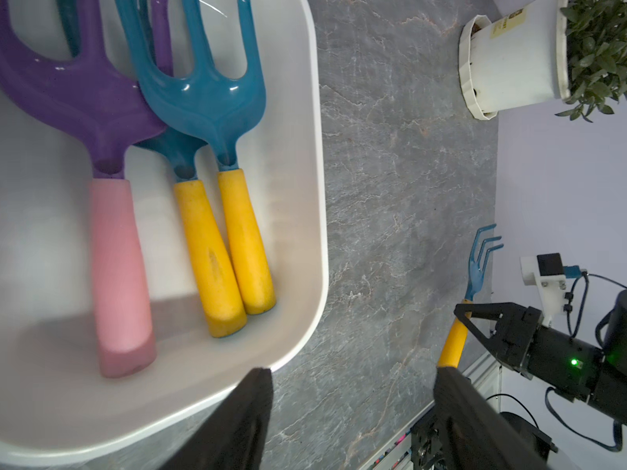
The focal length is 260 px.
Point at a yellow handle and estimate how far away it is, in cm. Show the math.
Pixel: (224, 315)
Opposite edges: (188, 181), (230, 333)
Span in the image = sqrt((230 - 188)^2 + (333 - 181)^2) = 158 px
True span: about 9.9 cm
Depth = focal length * true span / span in the image = 260 * 9.9 / 158 = 16.3 cm
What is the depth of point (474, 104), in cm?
46.2
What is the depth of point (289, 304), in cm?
20.1
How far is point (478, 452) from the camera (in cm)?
6.2
